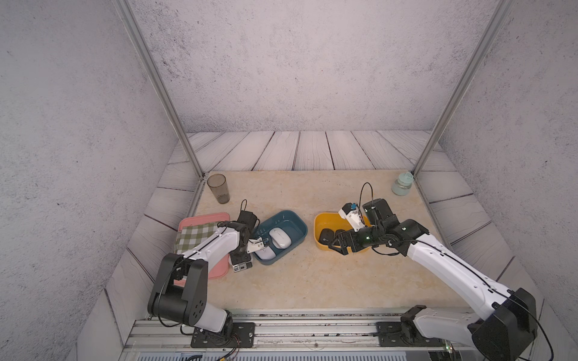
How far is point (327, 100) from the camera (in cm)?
97.5
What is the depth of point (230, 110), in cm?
100.5
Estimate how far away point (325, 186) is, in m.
1.192
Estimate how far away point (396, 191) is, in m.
1.129
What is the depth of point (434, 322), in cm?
57.2
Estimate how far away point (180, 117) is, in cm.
101.9
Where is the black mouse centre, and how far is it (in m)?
(326, 236), 0.960 m
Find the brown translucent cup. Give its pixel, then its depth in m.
(216, 183), 1.025 m
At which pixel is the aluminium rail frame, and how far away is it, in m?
(320, 336), 0.755 m
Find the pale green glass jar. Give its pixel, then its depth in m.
(400, 187), 1.091 m
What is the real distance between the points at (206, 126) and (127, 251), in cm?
60.4
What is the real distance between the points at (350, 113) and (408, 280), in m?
0.728
